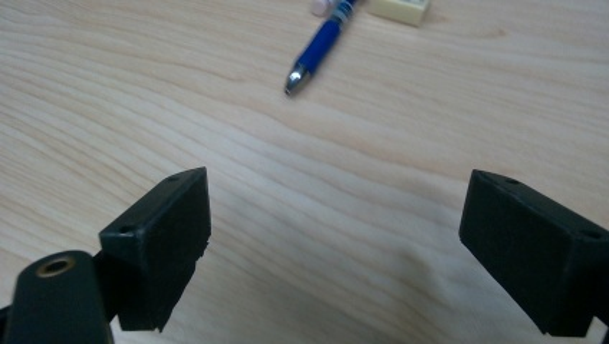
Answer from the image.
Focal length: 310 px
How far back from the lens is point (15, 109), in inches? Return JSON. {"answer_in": 6.4}
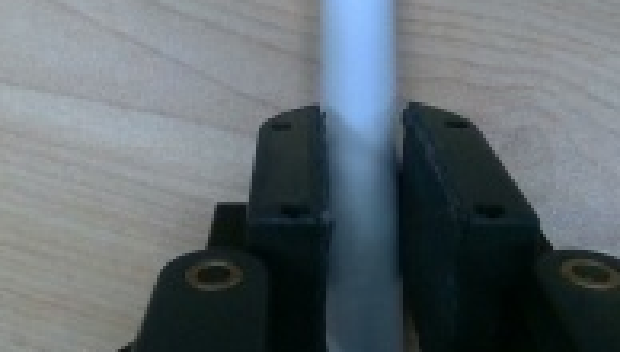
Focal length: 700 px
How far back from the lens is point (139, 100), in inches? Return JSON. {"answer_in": 4.7}
